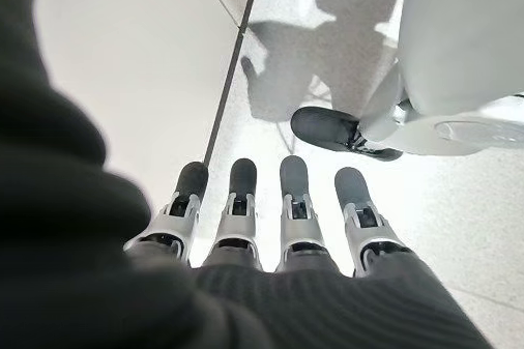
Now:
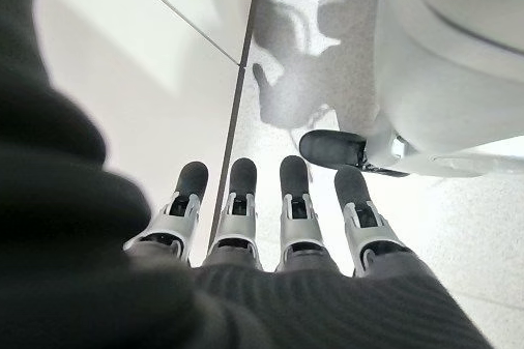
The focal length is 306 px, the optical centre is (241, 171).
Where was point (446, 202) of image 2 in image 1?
[429, 190]
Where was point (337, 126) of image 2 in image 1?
[330, 104]
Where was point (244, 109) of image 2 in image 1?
[238, 77]
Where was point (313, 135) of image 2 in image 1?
[305, 111]
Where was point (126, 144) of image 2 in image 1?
[115, 84]
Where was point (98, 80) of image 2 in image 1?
[91, 0]
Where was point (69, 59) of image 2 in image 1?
out of view
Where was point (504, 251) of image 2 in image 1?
[478, 241]
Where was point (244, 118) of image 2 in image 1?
[237, 87]
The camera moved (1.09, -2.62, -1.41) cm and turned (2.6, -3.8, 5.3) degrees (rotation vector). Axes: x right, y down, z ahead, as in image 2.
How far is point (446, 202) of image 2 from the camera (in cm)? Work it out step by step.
Same point in image 1: (429, 190)
Lens distortion: small
With the camera's turn undone = (429, 190) rotated by (-2.6, 3.8, -5.3) degrees = (460, 186)
Parallax in y = 186 - 202 = -16 px
Pixels from centre = 186 - 171 = 15 px
Depth = (focal length * move down - pixels from centre * move ahead) / parallax = (306 * (-2.62) - 15 * (-1.41)) / (-16) = (-801.72 - (-21.15)) / (-16) = -780.57 / (-16) = 48.8 cm
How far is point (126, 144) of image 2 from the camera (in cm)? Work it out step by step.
Same point in image 1: (115, 84)
Lens distortion: small
With the camera's turn undone = (115, 84) rotated by (-2.6, 3.8, -5.3) degrees = (133, 111)
Parallax in y = 111 - 144 = -33 px
Pixels from centre = 111 - 171 = -60 px
Depth = (focal length * move down - pixels from centre * move ahead) / parallax = (306 * (-2.62) - (-60) * (-1.41)) / (-33) = (-801.72 - 84.6) / (-33) = -886.32 / (-33) = 26.9 cm
